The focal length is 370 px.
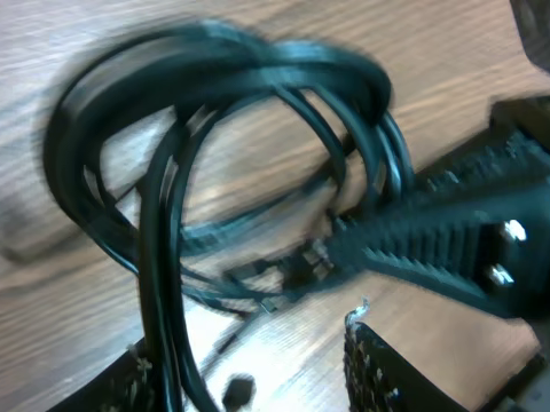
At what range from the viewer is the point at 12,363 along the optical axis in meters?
0.24

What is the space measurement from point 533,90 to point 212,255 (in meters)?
0.46

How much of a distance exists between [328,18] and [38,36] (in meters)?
0.24

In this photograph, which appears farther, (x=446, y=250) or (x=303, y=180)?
(x=303, y=180)

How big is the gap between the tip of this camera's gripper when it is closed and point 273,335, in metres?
0.24

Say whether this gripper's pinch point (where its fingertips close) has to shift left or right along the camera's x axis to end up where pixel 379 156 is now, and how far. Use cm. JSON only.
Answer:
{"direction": "right", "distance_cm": 4.1}

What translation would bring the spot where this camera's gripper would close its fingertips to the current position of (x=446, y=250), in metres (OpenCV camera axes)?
(0.067, -0.017, 0.046)

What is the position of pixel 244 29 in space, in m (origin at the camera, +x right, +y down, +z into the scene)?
(-0.025, -0.148, 0.310)

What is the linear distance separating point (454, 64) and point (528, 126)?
325 millimetres

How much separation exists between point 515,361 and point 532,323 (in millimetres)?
406

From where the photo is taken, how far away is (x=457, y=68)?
416 millimetres

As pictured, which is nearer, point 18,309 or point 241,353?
point 18,309

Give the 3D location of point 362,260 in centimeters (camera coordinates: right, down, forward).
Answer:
(3.5, 2.2, 14.8)

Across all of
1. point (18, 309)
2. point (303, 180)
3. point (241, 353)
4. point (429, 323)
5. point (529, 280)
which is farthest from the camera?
point (429, 323)

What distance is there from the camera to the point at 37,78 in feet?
0.81

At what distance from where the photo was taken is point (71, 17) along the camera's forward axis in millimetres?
256

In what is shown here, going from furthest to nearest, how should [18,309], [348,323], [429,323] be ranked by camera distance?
[429,323]
[348,323]
[18,309]

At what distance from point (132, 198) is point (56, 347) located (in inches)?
4.53

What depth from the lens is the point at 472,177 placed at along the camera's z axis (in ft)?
0.42

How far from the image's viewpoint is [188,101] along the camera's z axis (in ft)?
0.34

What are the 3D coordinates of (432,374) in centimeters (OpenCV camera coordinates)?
(17.1, 18.4, 40.4)

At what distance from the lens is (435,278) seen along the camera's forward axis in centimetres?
14.3

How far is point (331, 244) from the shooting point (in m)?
0.15

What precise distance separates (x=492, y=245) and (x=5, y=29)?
0.31 metres

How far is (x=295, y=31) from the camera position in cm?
33.0

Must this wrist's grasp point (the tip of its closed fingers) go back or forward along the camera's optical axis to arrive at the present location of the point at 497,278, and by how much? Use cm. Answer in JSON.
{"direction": "forward", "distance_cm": 4.0}
